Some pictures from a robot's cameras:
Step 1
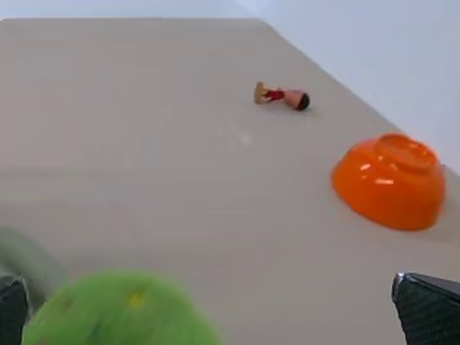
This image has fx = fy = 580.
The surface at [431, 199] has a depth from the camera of 54.7 cm.
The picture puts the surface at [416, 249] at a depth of 52.4 cm.
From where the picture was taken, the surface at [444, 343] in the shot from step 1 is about 9.0 cm away.
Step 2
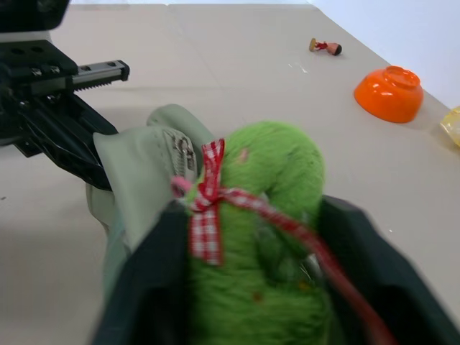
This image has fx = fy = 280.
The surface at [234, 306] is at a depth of 6.9 cm.
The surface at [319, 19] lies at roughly 72.0 cm from the camera.
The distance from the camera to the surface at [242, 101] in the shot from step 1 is 69.1 cm.
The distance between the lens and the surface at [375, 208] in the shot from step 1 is 54.7 cm.
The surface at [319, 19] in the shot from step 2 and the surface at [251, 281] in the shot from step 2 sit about 80.9 cm from each other.
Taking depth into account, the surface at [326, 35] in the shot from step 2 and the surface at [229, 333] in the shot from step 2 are 73.5 cm apart.
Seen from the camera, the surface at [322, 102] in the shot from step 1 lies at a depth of 74.2 cm.
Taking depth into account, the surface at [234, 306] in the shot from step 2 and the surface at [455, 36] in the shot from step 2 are 64.2 cm apart.
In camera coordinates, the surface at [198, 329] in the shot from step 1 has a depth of 17.7 cm.
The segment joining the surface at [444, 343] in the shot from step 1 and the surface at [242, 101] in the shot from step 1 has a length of 61.1 cm.
